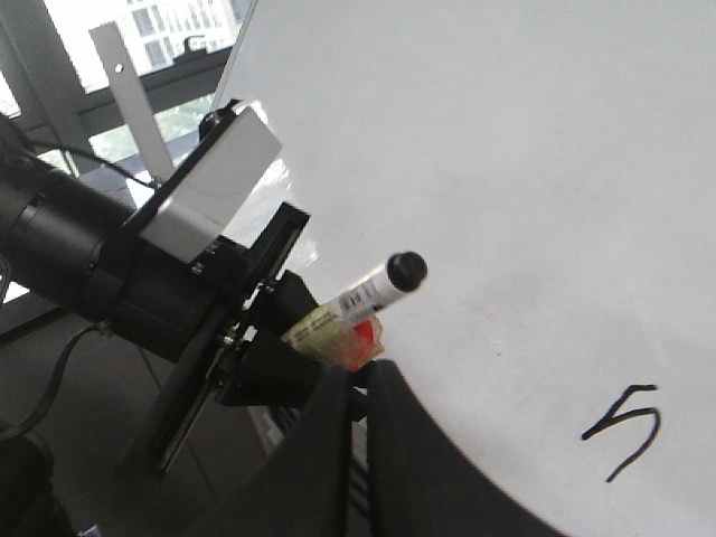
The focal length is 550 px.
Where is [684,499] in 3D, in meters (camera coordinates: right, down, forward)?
(0.144, 0.109, 0.247)

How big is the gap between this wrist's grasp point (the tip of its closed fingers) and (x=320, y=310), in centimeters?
14.5

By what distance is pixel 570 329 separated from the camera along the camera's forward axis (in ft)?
0.98

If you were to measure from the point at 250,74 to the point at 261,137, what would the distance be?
1.637 feet

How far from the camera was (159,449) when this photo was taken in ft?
0.74

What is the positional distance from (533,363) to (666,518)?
94 millimetres

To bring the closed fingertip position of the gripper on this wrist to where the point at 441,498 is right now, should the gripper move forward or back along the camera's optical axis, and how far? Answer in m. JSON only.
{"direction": "back", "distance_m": 0.050}

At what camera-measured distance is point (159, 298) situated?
0.25 m

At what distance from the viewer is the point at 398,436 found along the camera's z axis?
0.08 meters

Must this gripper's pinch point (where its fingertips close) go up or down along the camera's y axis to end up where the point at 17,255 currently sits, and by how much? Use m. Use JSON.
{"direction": "up", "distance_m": 0.032}

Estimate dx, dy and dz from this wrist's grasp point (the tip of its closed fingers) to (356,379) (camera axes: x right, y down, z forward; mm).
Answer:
(-4, 31, 163)

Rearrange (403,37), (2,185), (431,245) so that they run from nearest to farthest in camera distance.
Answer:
(2,185), (431,245), (403,37)

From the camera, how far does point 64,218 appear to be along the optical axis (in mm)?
249

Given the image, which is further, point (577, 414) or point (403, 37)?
point (403, 37)

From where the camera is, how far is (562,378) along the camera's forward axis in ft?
0.98

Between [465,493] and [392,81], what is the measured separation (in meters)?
0.43

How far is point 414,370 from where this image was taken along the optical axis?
374mm

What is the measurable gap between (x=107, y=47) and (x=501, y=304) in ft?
2.22

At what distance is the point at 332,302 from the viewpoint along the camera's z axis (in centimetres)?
27.0

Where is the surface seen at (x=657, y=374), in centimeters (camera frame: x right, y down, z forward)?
(14.0, 5.6, 26.3)

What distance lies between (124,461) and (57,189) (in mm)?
125

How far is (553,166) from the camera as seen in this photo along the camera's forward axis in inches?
12.96

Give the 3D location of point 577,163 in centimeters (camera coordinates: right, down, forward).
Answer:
(12.4, -5.4, 31.7)

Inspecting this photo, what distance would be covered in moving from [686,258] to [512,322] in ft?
0.32

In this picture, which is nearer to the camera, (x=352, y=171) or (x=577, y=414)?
(x=577, y=414)

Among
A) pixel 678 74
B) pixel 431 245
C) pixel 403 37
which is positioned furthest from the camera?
pixel 403 37

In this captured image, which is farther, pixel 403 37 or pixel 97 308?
pixel 403 37
